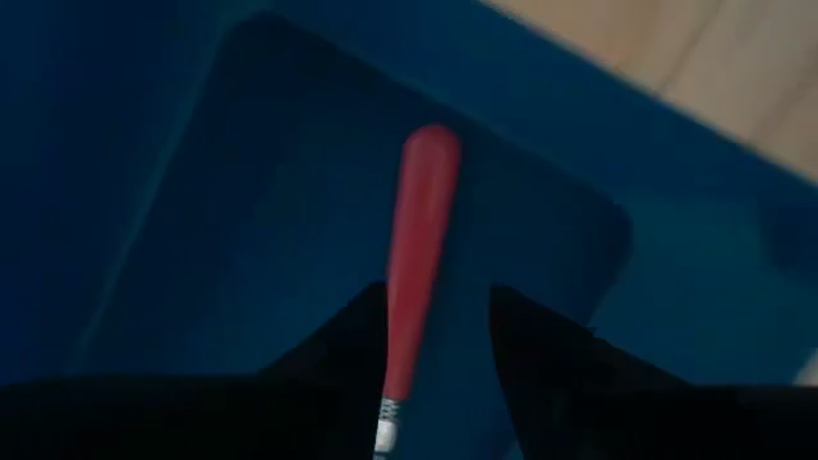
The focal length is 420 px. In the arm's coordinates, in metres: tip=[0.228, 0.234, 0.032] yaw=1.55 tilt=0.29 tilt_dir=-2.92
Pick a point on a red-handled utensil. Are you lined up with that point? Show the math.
Red-handled utensil: at (418, 243)
Going straight down, the gripper lands at: (448, 277)
Gap right in the picture ≈ -0.010 m
Gap up in the picture ≈ 0.014 m
Picture right, in the arm's axes = (cos(yaw), sin(yaw)) = (cos(1.55), sin(1.55)) = (0.021, 1.000)
Picture up, in the arm's axes = (-sin(yaw), cos(yaw)) = (-1.000, 0.021)
Move = gap right · picture right + gap up · picture up = -0.010 · (0.021, 1.000) + 0.014 · (-1.000, 0.021) = (-0.014, -0.010) m
Target = tip + move = (0.228, 0.234) + (-0.014, -0.010) = (0.214, 0.224) m
Length of the move = √((-0.014)² + (-0.010)²) = 0.017 m
Lined up (within 0.02 m)? 0.017 < 0.02, so yes
